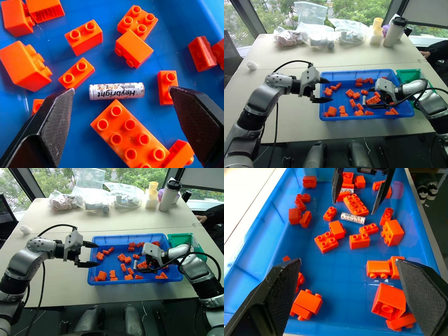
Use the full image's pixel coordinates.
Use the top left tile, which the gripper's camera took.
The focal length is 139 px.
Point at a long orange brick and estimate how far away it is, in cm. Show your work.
Position in the image: (129, 134)
Edge pixels: (117, 154), (144, 127)
Span in the image = √((144 - 117)² + (154 - 127)²) = 38 px
Real span ≈ 3.1 cm
Distance from the camera = focal length · real span / span in the image = 139 · 3.1 / 38 = 11.3 cm
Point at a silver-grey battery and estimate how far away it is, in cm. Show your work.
Position in the image: (116, 91)
Edge pixels: (88, 92), (144, 89)
Span in the image = √((144 - 88)² + (92 - 89)²) = 56 px
Real span ≈ 4.9 cm
Distance from the camera = focal length · real span / span in the image = 139 · 4.9 / 56 = 12.2 cm
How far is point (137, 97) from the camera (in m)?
0.125
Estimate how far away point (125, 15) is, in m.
0.146
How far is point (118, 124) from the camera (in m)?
0.114
